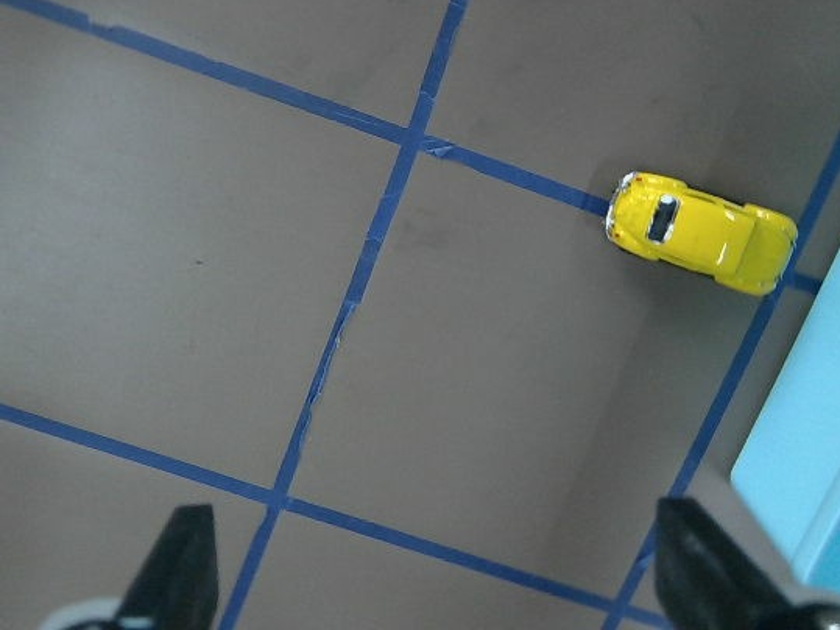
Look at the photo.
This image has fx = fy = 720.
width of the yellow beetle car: 1.6 inches
